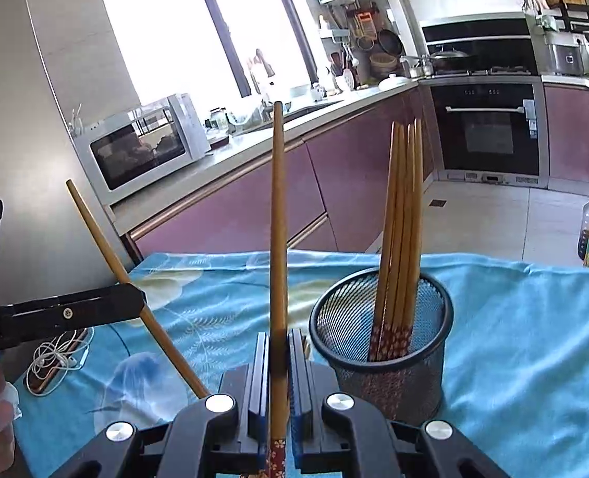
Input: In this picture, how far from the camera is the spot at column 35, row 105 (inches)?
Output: 17.4
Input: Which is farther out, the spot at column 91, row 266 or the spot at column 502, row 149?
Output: spot at column 502, row 149
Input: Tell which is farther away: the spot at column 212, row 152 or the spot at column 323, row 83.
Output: spot at column 323, row 83
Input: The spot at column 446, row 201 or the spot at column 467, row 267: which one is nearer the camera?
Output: spot at column 467, row 267
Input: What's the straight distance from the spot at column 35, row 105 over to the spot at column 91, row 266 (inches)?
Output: 14.5
